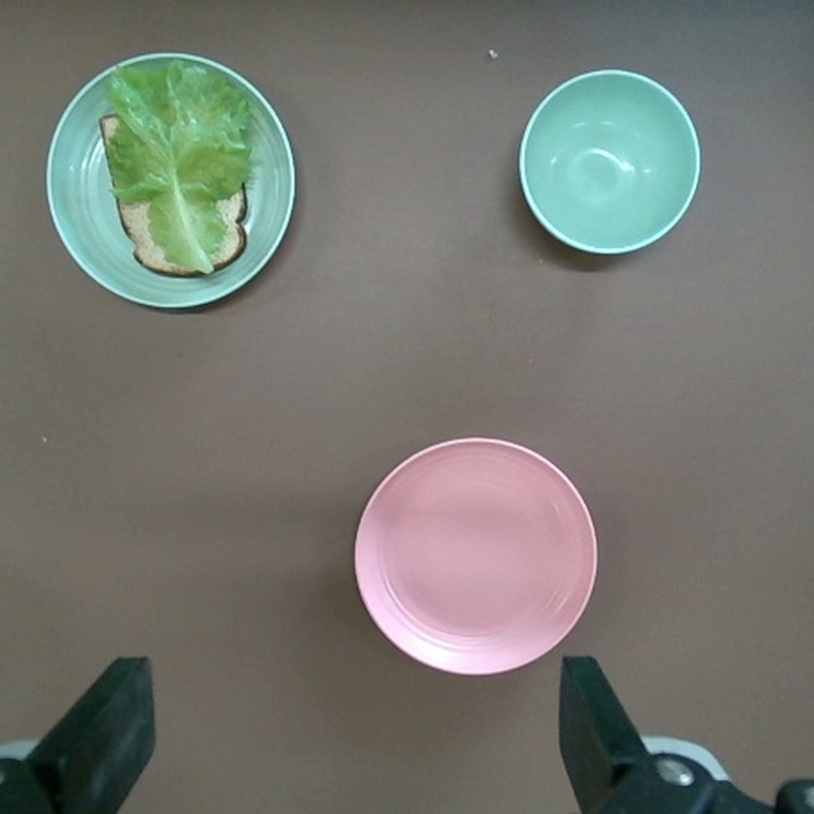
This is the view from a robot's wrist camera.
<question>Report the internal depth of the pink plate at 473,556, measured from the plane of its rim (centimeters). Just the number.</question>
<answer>2.3</answer>
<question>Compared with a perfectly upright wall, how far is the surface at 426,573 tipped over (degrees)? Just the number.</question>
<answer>89</answer>
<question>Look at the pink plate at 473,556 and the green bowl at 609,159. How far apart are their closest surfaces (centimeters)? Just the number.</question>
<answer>16.3</answer>
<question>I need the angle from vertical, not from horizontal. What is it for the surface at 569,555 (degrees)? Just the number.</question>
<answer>56</answer>
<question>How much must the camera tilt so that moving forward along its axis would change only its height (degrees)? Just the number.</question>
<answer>4</answer>
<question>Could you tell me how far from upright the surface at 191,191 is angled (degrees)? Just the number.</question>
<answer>70</answer>
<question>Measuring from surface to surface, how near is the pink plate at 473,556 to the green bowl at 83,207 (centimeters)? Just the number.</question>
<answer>19.8</answer>
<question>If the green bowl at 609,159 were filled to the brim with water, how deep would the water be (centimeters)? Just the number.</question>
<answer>3.0</answer>
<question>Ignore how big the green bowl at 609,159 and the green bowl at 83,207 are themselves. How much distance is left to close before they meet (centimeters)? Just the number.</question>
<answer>18.0</answer>
